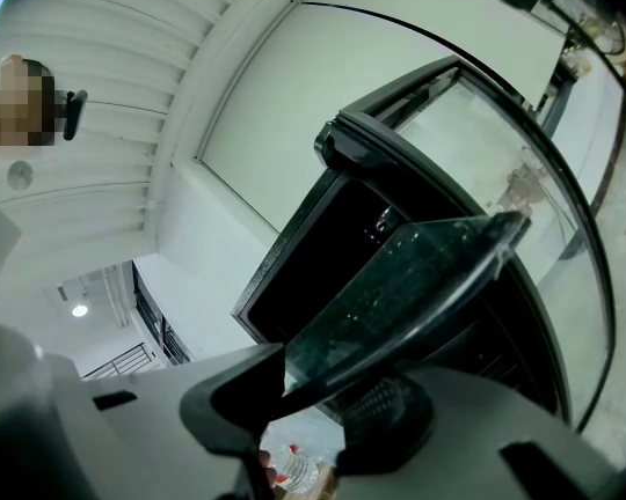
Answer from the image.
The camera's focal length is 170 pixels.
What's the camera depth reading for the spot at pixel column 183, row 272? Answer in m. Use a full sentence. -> Measured from the camera, the spot at pixel column 183, row 272 is 1.56 metres away.
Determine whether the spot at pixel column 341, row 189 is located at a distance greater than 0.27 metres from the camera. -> no
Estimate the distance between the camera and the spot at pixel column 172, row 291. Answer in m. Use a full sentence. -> The spot at pixel column 172, row 291 lies at roughly 1.79 metres from the camera.
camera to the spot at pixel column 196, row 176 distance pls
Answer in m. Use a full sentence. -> Seen from the camera, the spot at pixel column 196, row 176 lies at a depth of 1.20 metres.
